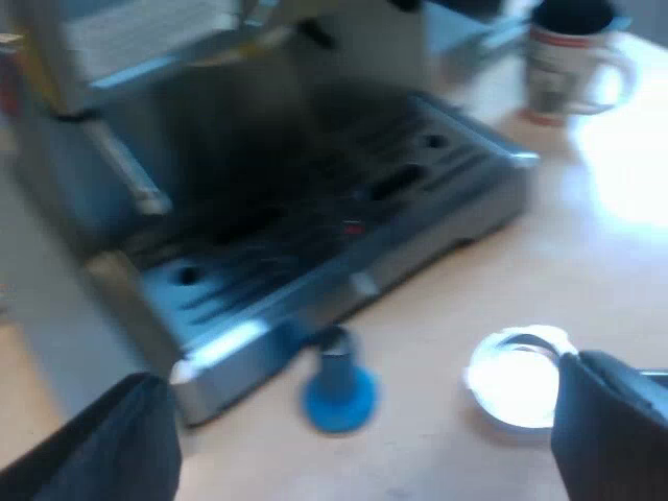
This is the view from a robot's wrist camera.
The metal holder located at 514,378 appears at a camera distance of 0.421 m.
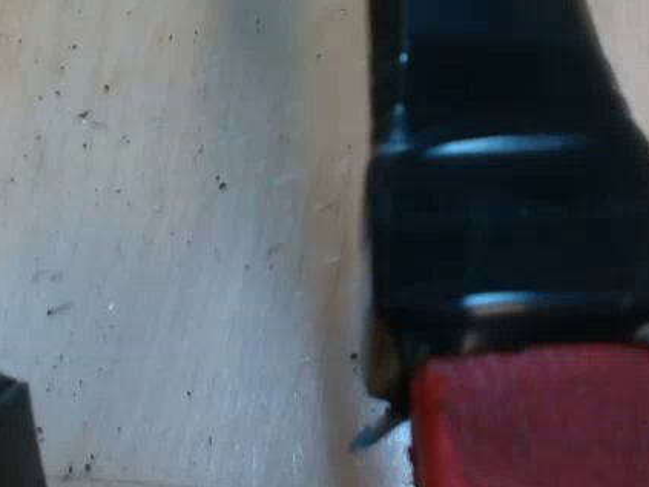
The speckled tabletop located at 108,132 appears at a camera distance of 0.253 m.
